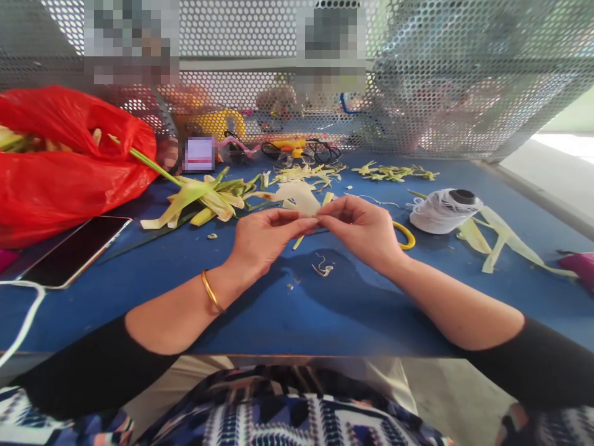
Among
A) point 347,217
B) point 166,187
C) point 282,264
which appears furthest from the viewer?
point 166,187

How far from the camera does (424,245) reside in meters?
0.351

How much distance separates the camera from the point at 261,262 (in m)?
0.206

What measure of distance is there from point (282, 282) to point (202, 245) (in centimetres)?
15.9

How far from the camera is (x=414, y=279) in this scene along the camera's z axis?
0.696 ft

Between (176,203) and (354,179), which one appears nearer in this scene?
(176,203)

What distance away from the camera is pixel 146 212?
1.247ft

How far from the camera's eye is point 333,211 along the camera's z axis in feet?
0.858

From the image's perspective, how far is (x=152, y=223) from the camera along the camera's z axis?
33.9 centimetres

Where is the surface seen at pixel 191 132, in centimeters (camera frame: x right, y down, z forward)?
(-29.0, -32.7, 51.8)

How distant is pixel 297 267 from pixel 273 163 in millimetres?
401

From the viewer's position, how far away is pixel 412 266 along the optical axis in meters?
0.217

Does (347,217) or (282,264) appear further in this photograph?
(282,264)

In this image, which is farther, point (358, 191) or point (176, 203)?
point (358, 191)

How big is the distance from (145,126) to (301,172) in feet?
1.124

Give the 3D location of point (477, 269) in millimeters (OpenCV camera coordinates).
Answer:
(276, 95, 320)

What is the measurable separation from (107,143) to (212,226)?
297mm

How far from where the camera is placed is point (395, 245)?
0.724ft

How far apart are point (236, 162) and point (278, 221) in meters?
0.361

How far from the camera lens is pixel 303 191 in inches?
8.89

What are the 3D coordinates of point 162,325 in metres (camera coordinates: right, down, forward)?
(-0.124, 0.124, 0.173)

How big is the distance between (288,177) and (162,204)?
296mm

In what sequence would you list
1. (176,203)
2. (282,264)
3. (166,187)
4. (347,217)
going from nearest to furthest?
(347,217) < (282,264) < (176,203) < (166,187)
